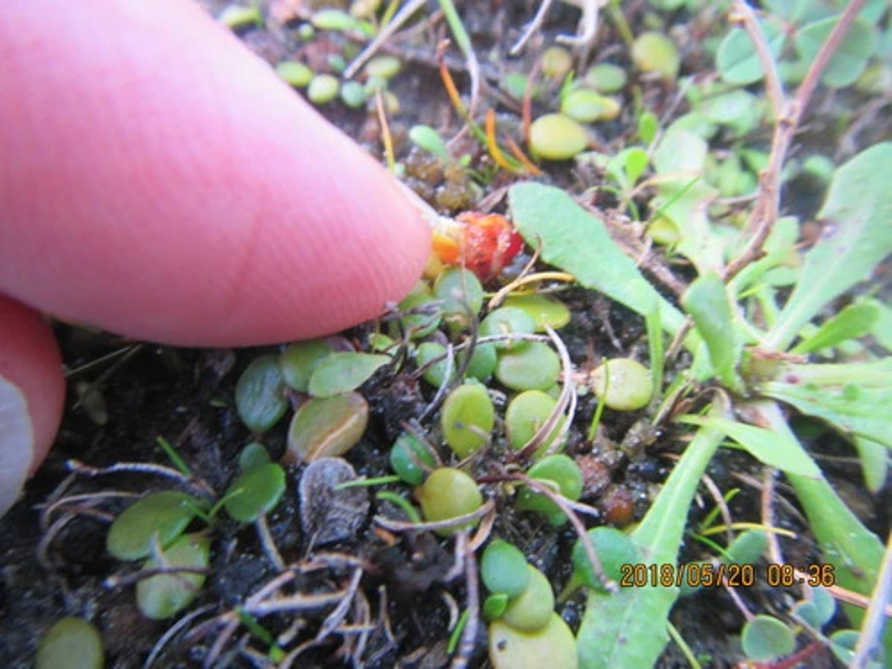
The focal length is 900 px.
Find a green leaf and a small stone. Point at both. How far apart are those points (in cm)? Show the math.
Green leaf: at (584, 248), depth ≈ 6.1 cm
Small stone: at (330, 502), depth ≈ 5.1 cm
Gap across the image ≈ 2.2 cm
Depth gap = 6.1 − 5.1 = 1.0 cm
Total distance = √(gap across the image² + depth gap²) = √(2.2² + 1.0²) = 2.4 cm
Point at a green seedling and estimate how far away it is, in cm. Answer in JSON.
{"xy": [150, 523], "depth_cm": 5.0}
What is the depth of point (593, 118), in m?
0.072
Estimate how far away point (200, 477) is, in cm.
5.4
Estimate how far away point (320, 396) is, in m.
0.052
